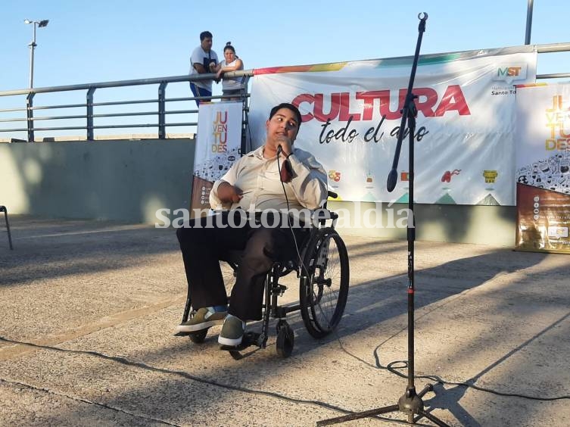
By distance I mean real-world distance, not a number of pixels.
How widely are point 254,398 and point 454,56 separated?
19.5 ft

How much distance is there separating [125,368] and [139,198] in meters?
7.20

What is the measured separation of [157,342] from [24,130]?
30.3 ft

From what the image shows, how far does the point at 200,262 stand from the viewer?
3258 millimetres

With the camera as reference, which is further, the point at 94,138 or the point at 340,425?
the point at 94,138

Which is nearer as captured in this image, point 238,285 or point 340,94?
point 238,285

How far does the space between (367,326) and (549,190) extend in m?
3.90

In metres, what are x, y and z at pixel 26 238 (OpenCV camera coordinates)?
(-3.25, 0.32, 7.79)

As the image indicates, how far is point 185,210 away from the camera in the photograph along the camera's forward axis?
30.8 feet

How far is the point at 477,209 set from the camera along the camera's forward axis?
7.45m

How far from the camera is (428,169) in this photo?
25.1 ft

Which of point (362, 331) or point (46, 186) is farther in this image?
point (46, 186)

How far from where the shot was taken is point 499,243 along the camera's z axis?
291 inches

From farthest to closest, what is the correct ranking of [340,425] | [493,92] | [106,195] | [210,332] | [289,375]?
[106,195] > [493,92] > [210,332] > [289,375] > [340,425]

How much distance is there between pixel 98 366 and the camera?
2.97 metres

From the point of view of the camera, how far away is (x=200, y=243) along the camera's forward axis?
3268mm

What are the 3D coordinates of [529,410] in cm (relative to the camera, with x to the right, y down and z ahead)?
(98, 79, 249)

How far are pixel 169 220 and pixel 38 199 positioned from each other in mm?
3215

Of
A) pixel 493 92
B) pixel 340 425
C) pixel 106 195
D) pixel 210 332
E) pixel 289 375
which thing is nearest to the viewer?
pixel 340 425

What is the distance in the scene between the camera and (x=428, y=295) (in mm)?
4715

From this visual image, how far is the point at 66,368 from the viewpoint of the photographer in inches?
115

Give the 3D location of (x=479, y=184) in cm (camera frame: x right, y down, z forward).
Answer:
(230, -34, 732)

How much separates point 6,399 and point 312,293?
5.07 ft
